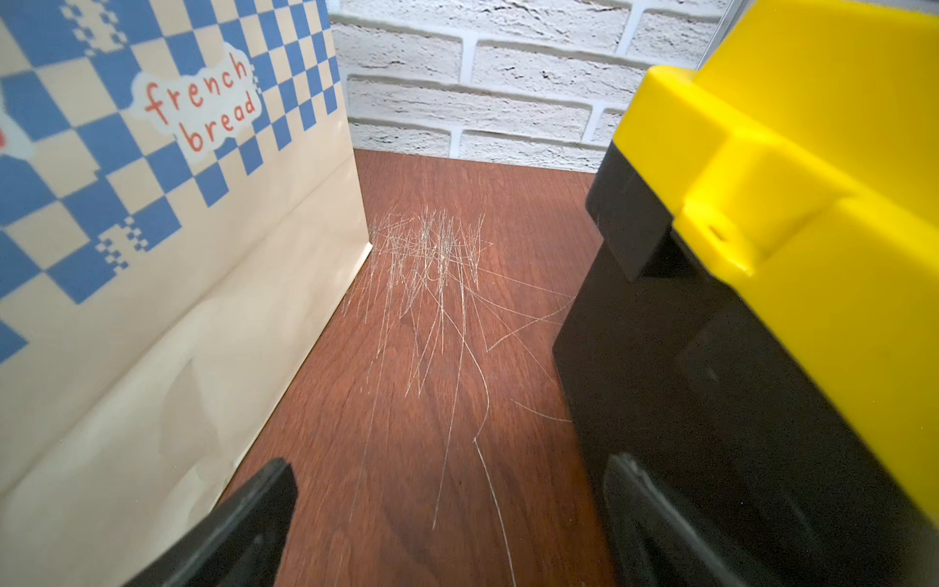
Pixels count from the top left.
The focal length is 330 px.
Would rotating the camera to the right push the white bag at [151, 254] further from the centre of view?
Yes.

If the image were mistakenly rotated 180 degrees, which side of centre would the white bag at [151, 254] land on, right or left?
Right.

